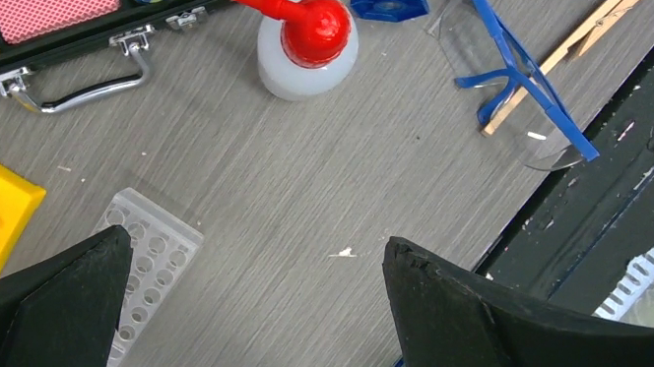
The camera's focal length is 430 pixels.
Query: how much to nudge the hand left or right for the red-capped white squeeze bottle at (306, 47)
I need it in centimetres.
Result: Right: 2.4cm.
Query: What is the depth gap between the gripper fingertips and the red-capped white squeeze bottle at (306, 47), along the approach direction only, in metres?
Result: 0.100m.
